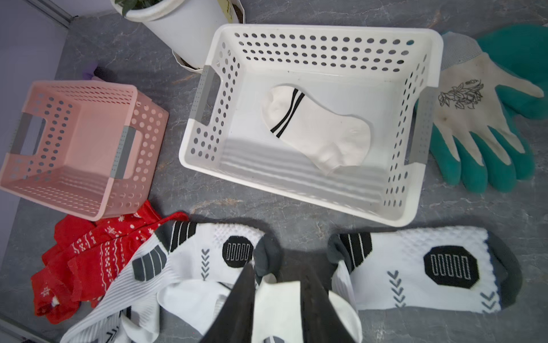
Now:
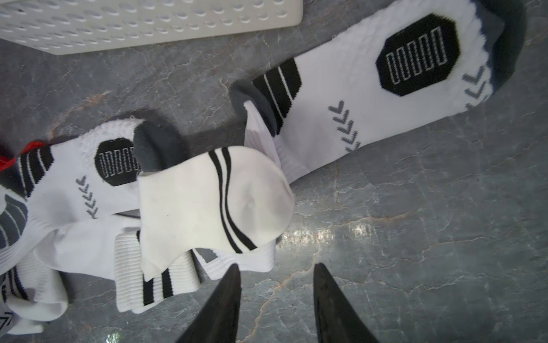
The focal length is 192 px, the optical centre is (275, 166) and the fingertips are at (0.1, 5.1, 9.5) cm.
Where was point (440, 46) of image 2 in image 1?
[467, 268]
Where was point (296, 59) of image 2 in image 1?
[371, 234]
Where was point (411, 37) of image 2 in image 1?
[449, 252]
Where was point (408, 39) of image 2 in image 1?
[446, 252]
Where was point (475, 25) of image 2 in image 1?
[489, 267]
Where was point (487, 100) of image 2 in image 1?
[497, 312]
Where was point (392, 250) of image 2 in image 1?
out of view
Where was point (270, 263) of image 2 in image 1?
out of view
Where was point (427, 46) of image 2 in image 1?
[458, 263]
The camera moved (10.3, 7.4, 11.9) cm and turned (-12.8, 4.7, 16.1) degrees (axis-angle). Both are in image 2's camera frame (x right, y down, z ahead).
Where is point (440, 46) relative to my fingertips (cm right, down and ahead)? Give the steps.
Match in image 1: (467, 268)
Lens distortion: small, but non-square pixels can throw off triangulation
Depth ≈ 13.8 cm
Right of the camera ≈ 11.9 cm
Down from the camera ≈ -8.1 cm
From the fingertips = (right, down, depth) − fingertips = (11.9, -8.1, 13.8) − (0.1, 5.1, 9.5) = (11.8, -13.2, 4.3) cm
If I closed now, would that point be between the fingertips? no
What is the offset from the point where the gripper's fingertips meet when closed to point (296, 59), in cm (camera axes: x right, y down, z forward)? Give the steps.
Match in image 1: (371, 234)
Lens distortion: small, but non-square pixels can throw off triangulation
Depth ≈ 16.5 cm
Right of the camera ≈ 1.8 cm
Down from the camera ≈ -8.5 cm
From the fingertips = (right, down, depth) − fingertips = (1.8, -8.5, 16.5) − (0.1, 5.1, 9.5) = (1.7, -13.6, 7.0) cm
If I closed now, would that point be between the fingertips? no
